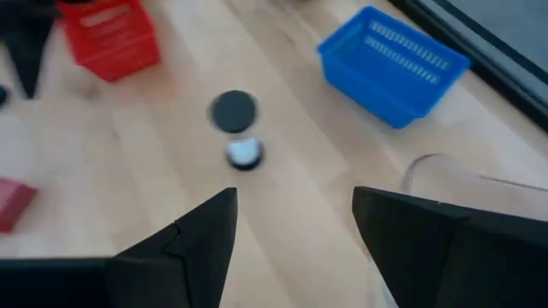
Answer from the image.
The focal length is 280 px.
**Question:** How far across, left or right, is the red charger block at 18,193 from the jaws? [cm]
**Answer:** 30.3 centimeters to the left.

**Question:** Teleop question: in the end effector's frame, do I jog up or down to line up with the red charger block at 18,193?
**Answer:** Down.

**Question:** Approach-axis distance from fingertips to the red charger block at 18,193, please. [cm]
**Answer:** Approximately 18.3 centimeters.

